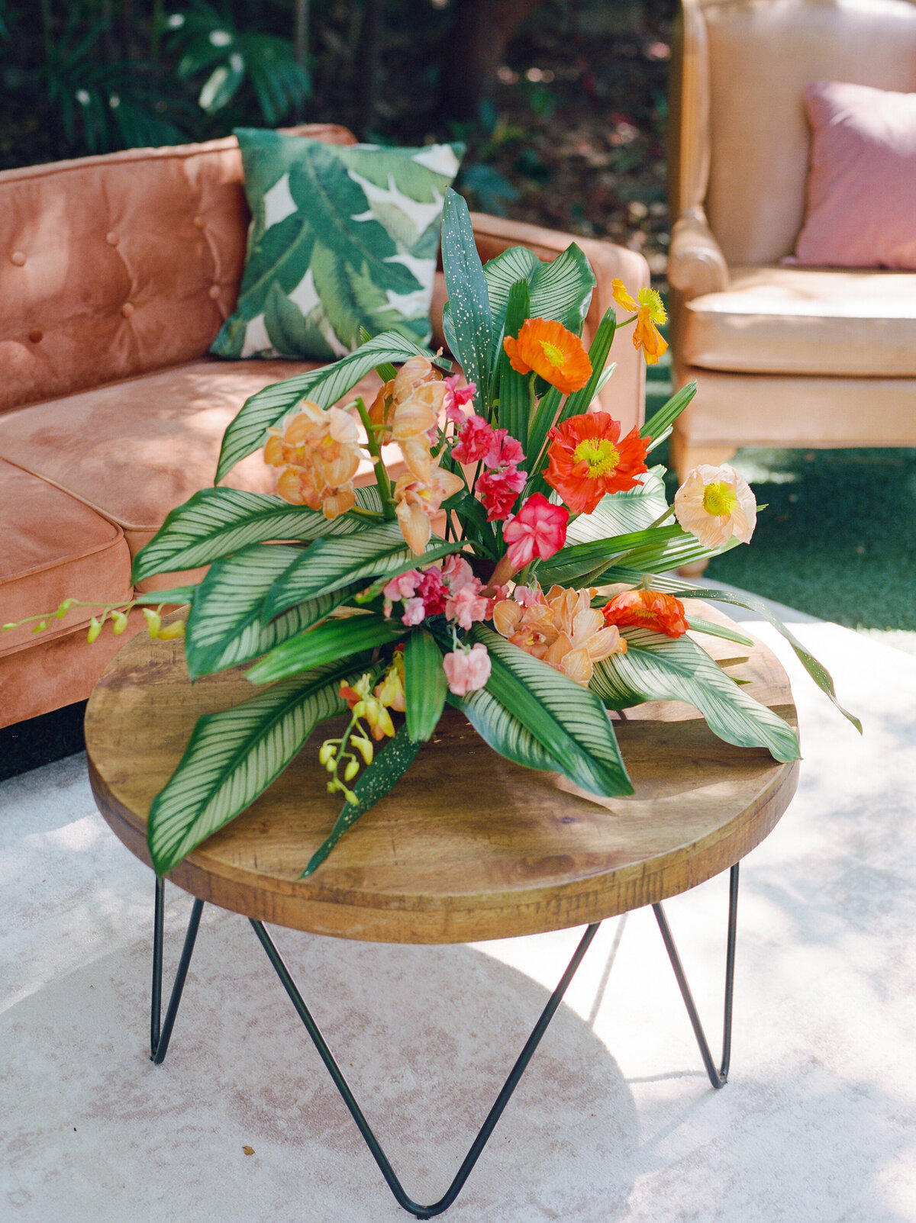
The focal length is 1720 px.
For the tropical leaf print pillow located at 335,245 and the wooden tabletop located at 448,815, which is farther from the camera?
It's the tropical leaf print pillow.
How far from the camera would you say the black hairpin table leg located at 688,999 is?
I'd estimate 209.8 cm.
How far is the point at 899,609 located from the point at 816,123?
That's roughly 114.4 cm.
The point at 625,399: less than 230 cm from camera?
no
